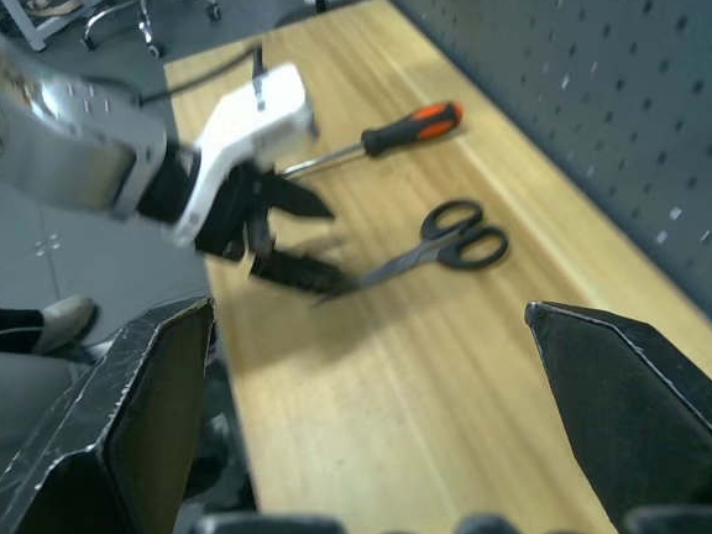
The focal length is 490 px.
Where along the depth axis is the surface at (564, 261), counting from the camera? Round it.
~13 in
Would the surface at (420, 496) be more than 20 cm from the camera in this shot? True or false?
true
